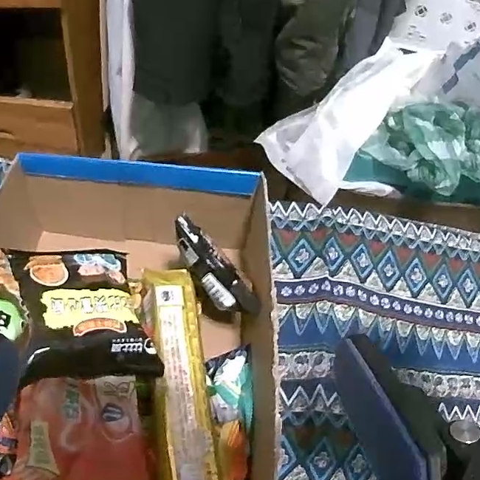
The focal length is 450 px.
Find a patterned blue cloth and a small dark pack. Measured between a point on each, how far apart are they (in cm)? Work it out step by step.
Patterned blue cloth: at (435, 300), depth ≈ 42.5 cm
Small dark pack: at (213, 271), depth ≈ 34.8 cm
Gap in the image plane ≈ 25.6 cm
Depth gap = 42.5 − 34.8 = 7.7 cm
Total distance = √(gap in the image plane² + depth gap²) = √(25.6² + 7.7²) = 26.7 cm
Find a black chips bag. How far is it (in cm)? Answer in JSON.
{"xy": [88, 308], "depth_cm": 27.8}
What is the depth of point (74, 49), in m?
0.765
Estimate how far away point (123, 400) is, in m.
0.274
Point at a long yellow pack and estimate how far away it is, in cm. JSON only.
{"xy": [187, 396], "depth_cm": 28.0}
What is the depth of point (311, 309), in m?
0.408
